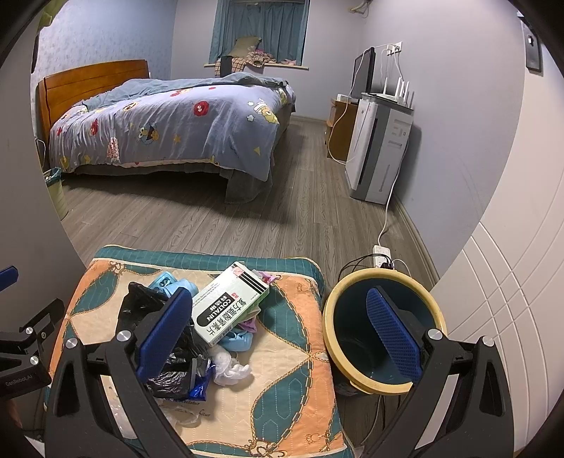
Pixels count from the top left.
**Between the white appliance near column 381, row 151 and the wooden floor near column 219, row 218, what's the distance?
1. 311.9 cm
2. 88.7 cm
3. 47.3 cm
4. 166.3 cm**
2.

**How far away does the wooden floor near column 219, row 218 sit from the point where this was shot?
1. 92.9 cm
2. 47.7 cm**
1.

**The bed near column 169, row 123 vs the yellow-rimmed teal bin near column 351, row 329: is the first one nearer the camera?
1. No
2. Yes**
1.

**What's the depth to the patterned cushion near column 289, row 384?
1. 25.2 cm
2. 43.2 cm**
1.

